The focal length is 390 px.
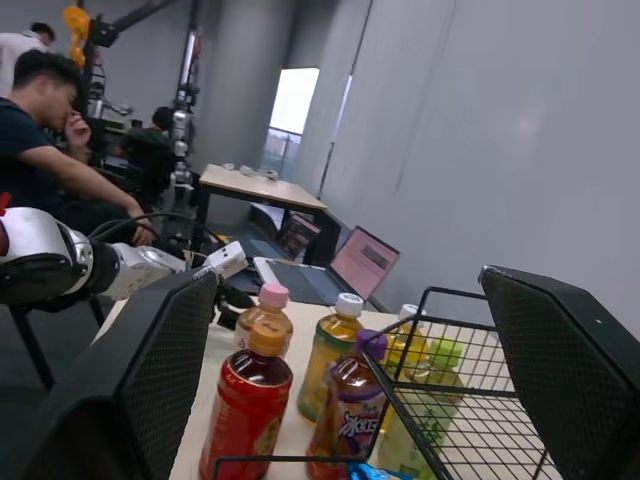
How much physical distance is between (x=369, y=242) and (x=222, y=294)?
2.566ft

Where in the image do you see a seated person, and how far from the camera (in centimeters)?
[41, 111], 109.5 centimeters

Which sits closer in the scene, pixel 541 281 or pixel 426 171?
pixel 541 281

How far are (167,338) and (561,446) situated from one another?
0.247ft

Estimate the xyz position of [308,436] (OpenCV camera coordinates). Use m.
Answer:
(-0.016, 0.200, 0.404)

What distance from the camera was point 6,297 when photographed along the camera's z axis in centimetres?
30.8

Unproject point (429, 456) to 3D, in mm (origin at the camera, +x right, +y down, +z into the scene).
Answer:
(57, 115, 211)

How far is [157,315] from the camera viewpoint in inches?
2.73

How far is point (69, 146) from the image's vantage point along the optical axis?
1.216 meters

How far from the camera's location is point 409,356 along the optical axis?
37.5 cm

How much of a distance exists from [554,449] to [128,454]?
0.077 metres

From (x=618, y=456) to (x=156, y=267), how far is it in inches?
18.37

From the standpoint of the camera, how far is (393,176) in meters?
1.427

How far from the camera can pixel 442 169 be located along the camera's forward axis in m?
1.162

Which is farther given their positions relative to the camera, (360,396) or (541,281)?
(360,396)

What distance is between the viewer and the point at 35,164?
0.982 m

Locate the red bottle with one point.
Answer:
(245, 410)

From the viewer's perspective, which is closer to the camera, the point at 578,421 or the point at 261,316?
the point at 578,421

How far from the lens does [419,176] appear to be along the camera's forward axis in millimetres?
1272
